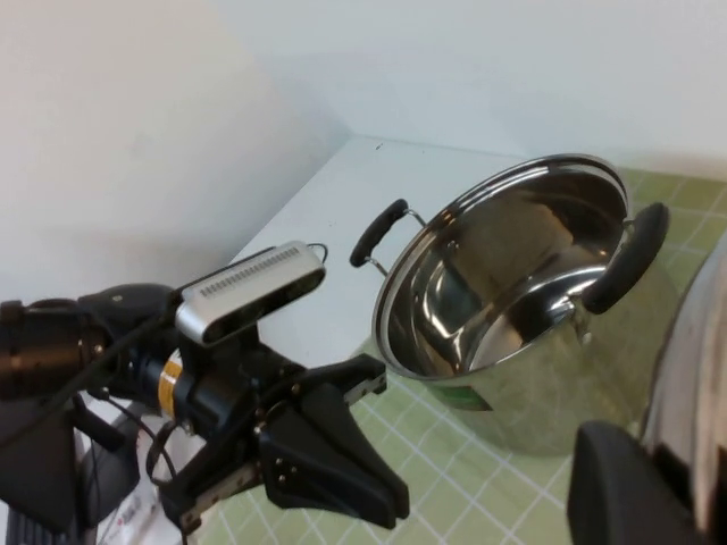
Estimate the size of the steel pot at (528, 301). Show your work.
Physical span ≈ 22.0 cm
Opposite edges: (382, 355), (663, 272)
Span in the image = sqrt((663 - 382)^2 + (355 - 272)^2) = 293 px
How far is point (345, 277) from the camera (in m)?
0.98
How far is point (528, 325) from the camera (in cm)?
63.8
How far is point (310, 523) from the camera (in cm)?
65.2
